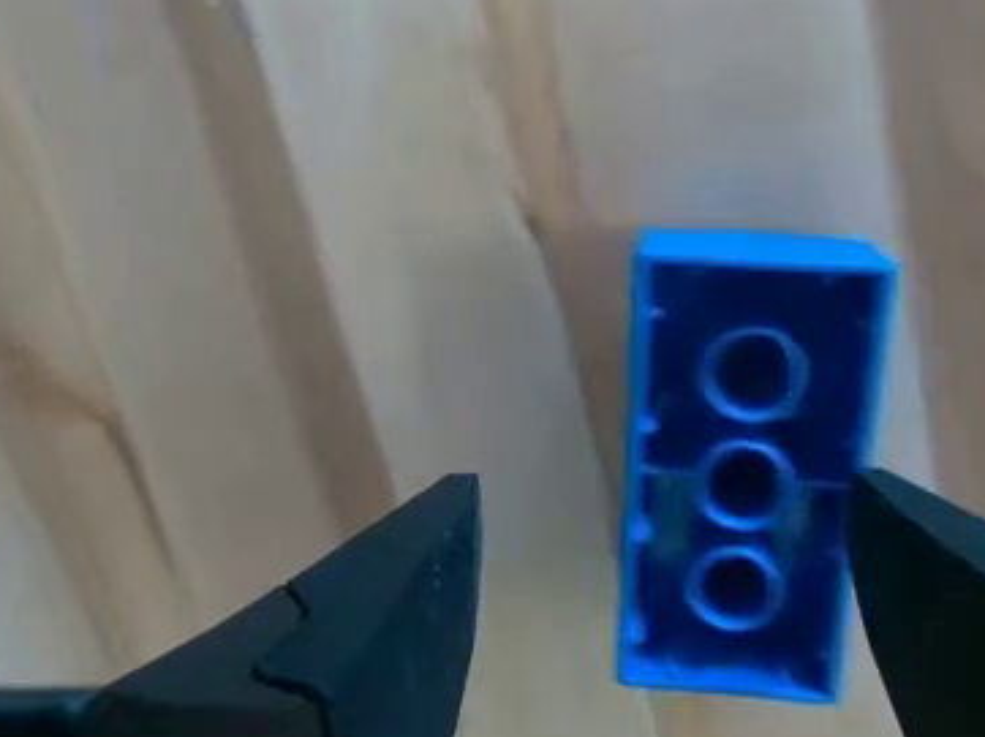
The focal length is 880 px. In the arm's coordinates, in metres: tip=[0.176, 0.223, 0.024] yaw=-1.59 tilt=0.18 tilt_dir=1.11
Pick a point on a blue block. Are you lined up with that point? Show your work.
Blue block: at (752, 507)
Going straight down, the gripper lands at: (684, 462)
Offset right in the image ~ 0.009 m
Offset up in the image ~ -0.007 m
Image right, in the arm's axes = (cos(yaw), sin(yaw)) = (cos(-1.59), sin(-1.59)) = (-0.019, -1.000)
Image up, in the arm's axes = (-sin(yaw), cos(yaw)) = (1.000, -0.019)
Move = offset right * image right + offset up * image up = 0.009 * (-0.019, -1.000) + (-0.007) * (1.000, -0.019) = (-0.007, -0.009) m
Target = tip + move = (0.176, 0.223) + (-0.007, -0.009) = (0.169, 0.214) m
Length of the move = sqrt((-0.007)**2 + (-0.009)**2) = 0.011 m
Lined up (within 0.02 m)? 0.011 < 0.02, so yes
